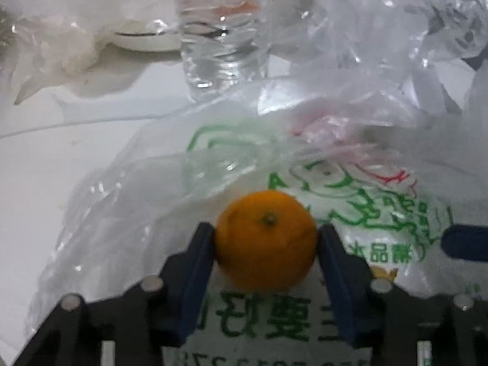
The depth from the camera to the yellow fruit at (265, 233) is 4 in.
